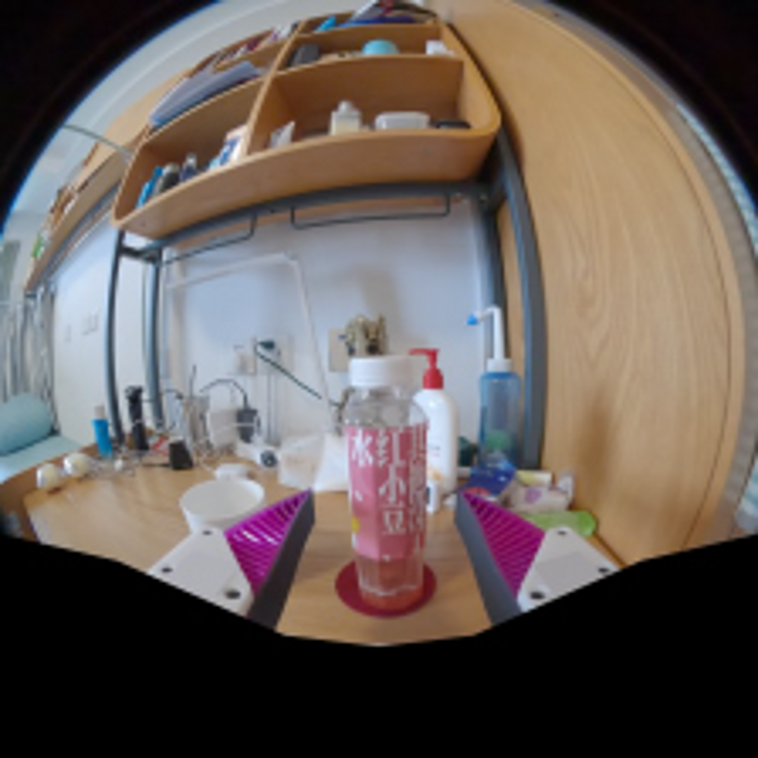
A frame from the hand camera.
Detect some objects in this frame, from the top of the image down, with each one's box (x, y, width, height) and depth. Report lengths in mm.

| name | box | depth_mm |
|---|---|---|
| small blue bottle | [179, 152, 21, 31] | 390 |
| blue plastic bottle | [467, 308, 54, 166] | 426 |
| small white bottle | [409, 349, 51, 148] | 358 |
| pink labeled plastic bottle | [342, 355, 84, 254] | 162 |
| black power adapter | [237, 406, 24, 37] | 529 |
| white bowl | [179, 481, 85, 50] | 219 |
| green plastic object | [521, 511, 75, 27] | 231 |
| dark red round coaster | [335, 562, 102, 54] | 213 |

